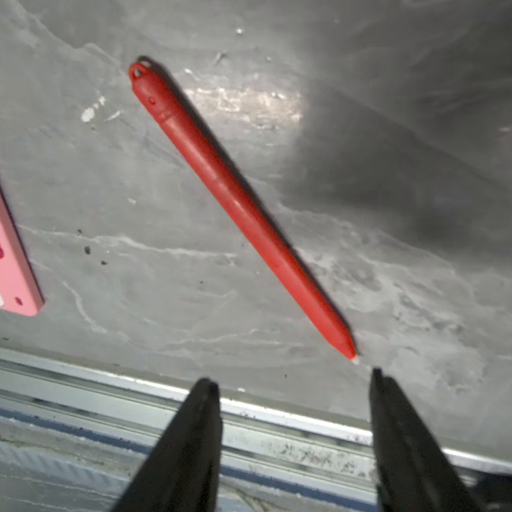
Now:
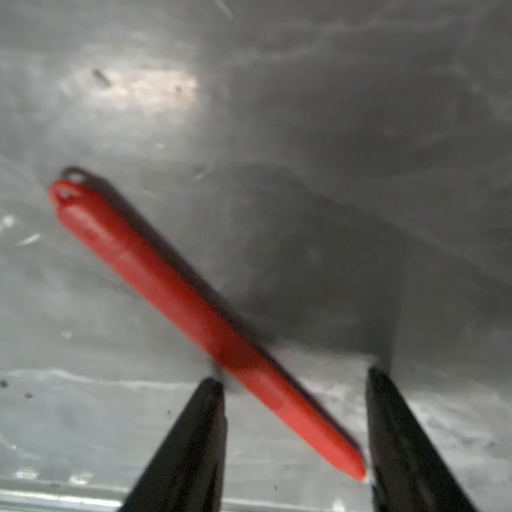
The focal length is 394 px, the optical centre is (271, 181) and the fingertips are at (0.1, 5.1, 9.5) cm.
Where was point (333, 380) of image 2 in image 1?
[321, 250]
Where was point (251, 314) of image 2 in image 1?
[257, 181]
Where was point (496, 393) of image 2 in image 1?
[452, 268]
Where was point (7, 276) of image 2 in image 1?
[98, 147]
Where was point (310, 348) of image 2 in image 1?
[301, 215]
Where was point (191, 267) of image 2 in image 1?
[215, 136]
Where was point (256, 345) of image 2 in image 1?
[263, 212]
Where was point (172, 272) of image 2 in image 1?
[202, 139]
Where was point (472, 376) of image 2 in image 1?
[429, 248]
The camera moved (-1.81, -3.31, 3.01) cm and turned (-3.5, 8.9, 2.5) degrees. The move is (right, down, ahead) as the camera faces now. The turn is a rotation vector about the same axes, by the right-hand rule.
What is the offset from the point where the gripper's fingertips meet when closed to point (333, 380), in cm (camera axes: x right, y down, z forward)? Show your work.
In image 1: (321, 250)
Lens distortion: small
With the camera's turn undone = (321, 250) rotated by (3.5, -8.9, -2.5) degrees = (262, 224)
Parallax in y = 224 - 380 = -156 px
Pixels from centre = 224 - 181 = 43 px
Depth = (focal length × move down - pixels from centre × move ahead) / parallax = (394 × (-3.31) - 43 × 3.01) / (-156) = (-1304.14 - 129.43) / (-156) = -1433.57 / (-156) = 9.2 cm
Right of the camera ≈ 1.4 cm
Down from the camera ≈ 4.3 cm
From the fingertips = (right, down, depth) - fingertips = (1.4, 4.3, 9.2) - (0.1, 5.1, 9.5) = (1.3, -0.8, -0.3) cm
If I closed now, would that point be between the fingertips? yes
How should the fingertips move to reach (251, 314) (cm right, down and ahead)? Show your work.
In image 1: (257, 181)
Lens distortion: small
With the camera's turn undone = (257, 181) rotated by (3.5, -8.9, -2.5) degrees = (194, 159)
Parallax in y = 159 - 314 = -155 px
Pixels from centre = 159 - 181 = -22 px
Depth = (focal length × move down - pixels from centre × move ahead) / parallax = (394 × (-3.31) - (-22) × 3.01) / (-155) = (-1304.14 - (-66.22)) / (-155) = -1237.92 / (-155) = 8.0 cm
Right of the camera ≈ -0.4 cm
Down from the camera ≈ 2.5 cm
From the fingertips = (right, down, depth) - fingertips = (-0.4, 2.5, 8.0) - (0.1, 5.1, 9.5) = (-0.5, -2.6, -1.5) cm
If I closed now, would that point be between the fingertips? no
